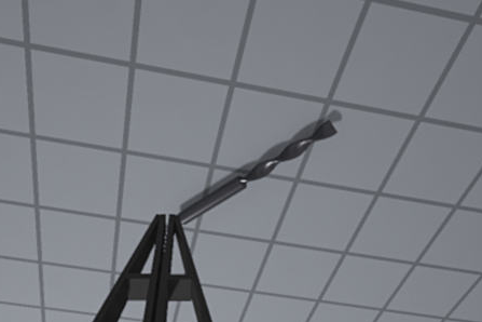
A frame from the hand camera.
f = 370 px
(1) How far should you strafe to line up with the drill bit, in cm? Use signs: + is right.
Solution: 3.9
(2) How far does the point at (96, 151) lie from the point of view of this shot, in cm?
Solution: 19.6
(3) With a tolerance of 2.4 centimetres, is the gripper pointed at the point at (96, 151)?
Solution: no
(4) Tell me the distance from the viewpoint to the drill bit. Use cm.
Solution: 19.5
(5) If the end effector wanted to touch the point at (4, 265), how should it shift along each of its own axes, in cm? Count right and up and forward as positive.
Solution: [-11.9, -10.4, 8.1]
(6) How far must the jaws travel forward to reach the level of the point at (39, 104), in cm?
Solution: 7.7
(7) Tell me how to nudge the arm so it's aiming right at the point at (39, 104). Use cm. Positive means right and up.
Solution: [-6.9, 1.0]
